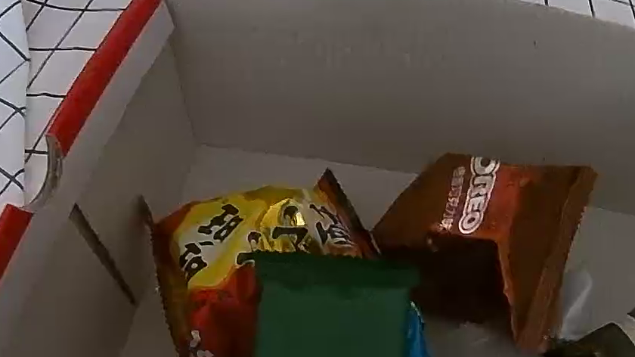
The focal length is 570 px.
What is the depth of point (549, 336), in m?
0.184
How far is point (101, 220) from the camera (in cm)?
20.2
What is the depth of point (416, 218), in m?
0.210
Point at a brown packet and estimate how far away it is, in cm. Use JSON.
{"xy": [488, 230], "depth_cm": 18.7}
